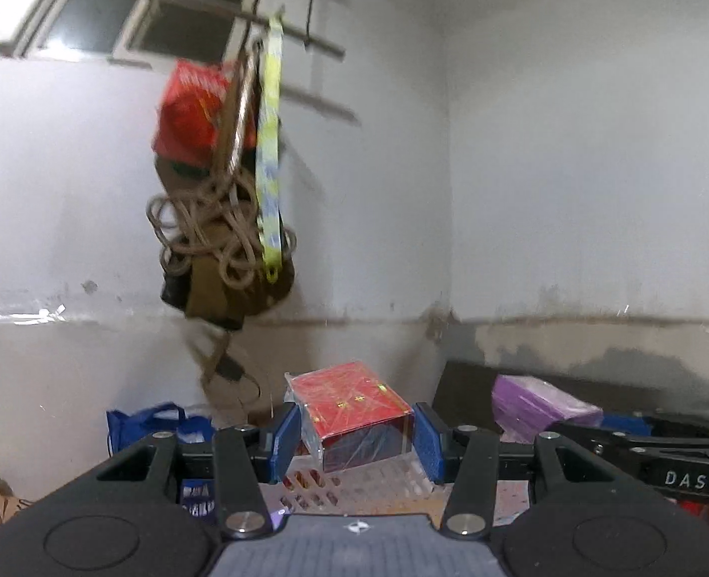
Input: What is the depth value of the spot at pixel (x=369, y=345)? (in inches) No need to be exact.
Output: The spot at pixel (x=369, y=345) sits about 46 in away.
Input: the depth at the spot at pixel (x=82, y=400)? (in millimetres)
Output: The spot at pixel (x=82, y=400) sits about 666 mm away.
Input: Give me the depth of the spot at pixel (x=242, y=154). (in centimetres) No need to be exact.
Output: 72 cm.
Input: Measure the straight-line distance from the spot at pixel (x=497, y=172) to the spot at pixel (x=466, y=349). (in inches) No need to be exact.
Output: approx 26 in
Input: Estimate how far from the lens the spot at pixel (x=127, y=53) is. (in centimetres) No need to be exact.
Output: Looks like 77 cm.
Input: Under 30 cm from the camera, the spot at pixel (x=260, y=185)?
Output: nope
